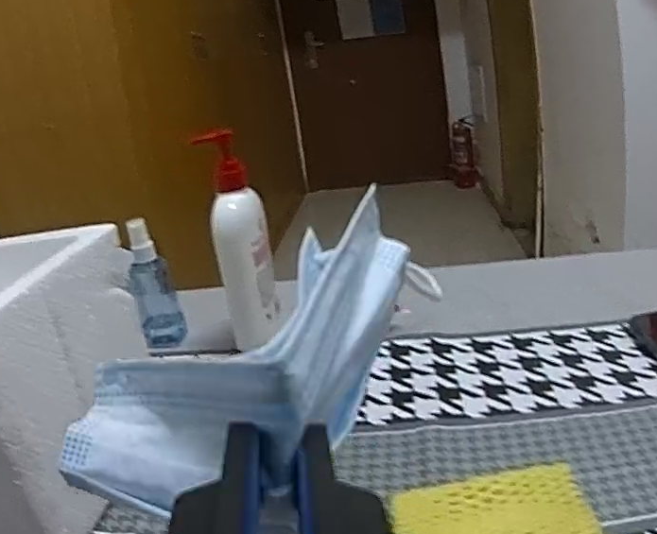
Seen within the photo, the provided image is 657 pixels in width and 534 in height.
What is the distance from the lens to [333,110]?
392.8 centimetres

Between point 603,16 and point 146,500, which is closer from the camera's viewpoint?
point 146,500

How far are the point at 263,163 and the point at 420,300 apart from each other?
8.075 feet

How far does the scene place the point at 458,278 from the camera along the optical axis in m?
0.621

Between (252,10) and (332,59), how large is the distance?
0.934 meters

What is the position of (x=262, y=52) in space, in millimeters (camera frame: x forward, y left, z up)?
(3161, 362, 1236)

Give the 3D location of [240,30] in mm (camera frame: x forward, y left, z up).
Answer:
(2695, 418, 1180)

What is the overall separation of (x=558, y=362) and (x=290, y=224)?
10.060 ft

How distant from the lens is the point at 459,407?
16.04 inches

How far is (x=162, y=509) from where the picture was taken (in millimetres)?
141

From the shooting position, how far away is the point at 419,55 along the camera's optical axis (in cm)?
372.8

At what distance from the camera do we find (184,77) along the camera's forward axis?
1920mm

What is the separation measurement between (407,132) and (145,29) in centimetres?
259.4

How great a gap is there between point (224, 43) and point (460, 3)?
1.871 m

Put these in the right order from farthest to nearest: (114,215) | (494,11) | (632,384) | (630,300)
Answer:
(494,11)
(114,215)
(630,300)
(632,384)

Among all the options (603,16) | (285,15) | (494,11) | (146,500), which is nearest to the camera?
(146,500)

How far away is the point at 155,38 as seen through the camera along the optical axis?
167.3 centimetres

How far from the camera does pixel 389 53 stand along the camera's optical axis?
374.6 centimetres

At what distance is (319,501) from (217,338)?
0.483m

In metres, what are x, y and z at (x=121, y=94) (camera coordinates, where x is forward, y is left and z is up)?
(1.458, 0.555, 0.474)

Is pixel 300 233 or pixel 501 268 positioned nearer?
pixel 501 268

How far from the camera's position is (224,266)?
494 mm

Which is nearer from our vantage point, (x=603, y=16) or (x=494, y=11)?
(x=603, y=16)
